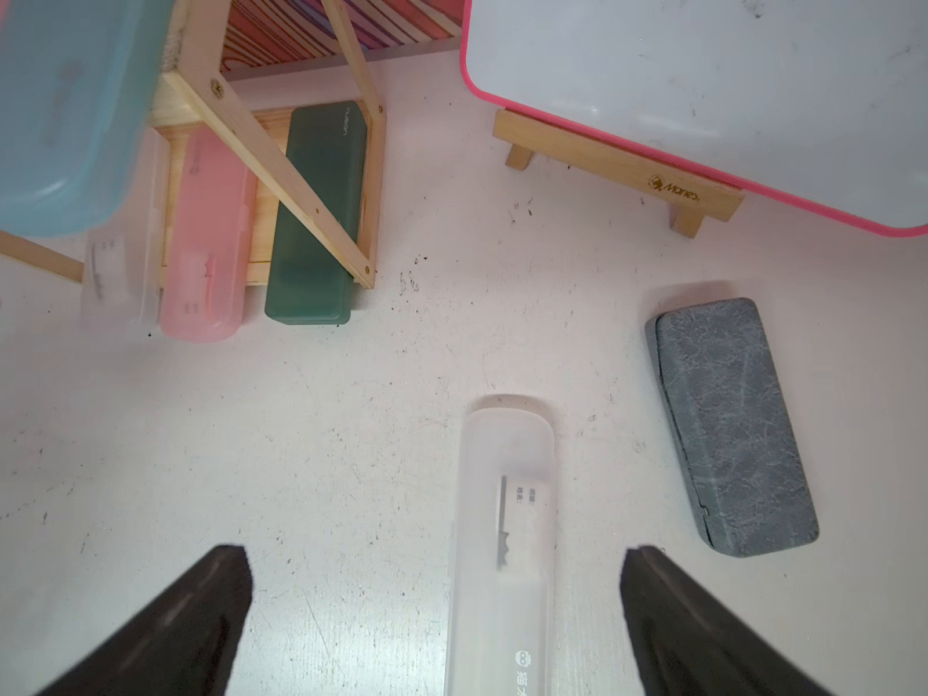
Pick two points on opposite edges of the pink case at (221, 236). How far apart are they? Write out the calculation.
True span ≈ 7.9 cm
Edges: (174, 230), (250, 241)
Apparent span = √((250 - 174)² + (241 - 230)²) = 77 px
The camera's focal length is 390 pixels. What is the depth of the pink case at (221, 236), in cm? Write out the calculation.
Depth = focal length × true span / apparent span = 390 × 7.9 / 77 = 40.0 cm
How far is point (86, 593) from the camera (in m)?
0.362
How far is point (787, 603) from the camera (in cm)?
26.9
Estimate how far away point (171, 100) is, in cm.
17.2
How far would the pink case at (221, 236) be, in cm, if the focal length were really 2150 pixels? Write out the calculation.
Depth = focal length × true span / apparent span = 2150 × 7.9 / 77 = 220.6 cm
